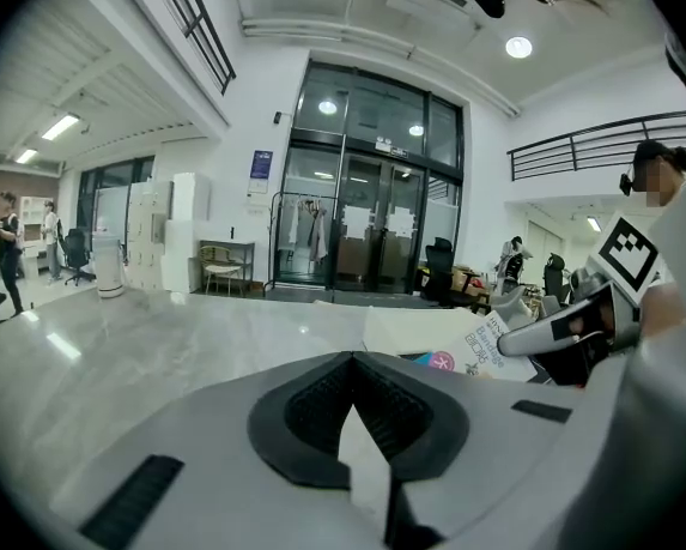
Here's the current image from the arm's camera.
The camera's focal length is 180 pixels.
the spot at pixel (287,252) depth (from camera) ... 3.0 m
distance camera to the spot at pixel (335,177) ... 2.8 m
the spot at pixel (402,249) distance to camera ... 3.2 m
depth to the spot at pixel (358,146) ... 2.6 m
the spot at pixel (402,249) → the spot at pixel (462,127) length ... 3.1 m
